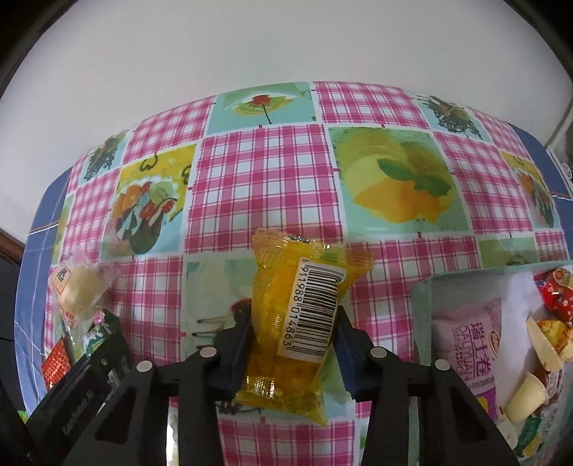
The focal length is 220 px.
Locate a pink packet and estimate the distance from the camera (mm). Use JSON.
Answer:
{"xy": [469, 344], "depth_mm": 87}

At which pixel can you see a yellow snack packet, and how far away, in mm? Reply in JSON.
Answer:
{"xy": [290, 315], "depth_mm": 98}

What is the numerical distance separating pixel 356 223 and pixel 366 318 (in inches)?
2.62

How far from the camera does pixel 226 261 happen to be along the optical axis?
0.155m

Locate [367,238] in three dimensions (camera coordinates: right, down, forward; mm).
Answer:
(55, -10, 150)

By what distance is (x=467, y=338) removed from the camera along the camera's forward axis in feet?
0.292

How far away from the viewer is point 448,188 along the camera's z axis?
154mm

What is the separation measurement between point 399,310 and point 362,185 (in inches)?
3.86

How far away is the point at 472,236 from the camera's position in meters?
0.141

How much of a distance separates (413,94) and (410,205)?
0.610 feet

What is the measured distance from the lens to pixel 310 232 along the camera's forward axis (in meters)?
0.155

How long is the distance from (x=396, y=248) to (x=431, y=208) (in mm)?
51

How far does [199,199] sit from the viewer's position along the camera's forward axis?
173 mm

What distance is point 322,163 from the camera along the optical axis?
0.559ft

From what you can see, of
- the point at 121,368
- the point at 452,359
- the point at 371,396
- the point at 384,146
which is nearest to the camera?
the point at 371,396

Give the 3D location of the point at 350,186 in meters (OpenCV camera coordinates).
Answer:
(0.047, -0.051, 0.162)

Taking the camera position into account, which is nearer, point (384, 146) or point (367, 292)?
point (367, 292)

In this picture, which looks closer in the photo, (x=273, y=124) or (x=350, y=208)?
(x=350, y=208)

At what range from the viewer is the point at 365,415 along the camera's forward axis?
11.0 centimetres

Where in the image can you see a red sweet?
(557, 290)

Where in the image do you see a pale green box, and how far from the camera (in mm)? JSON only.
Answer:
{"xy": [423, 323], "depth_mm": 108}
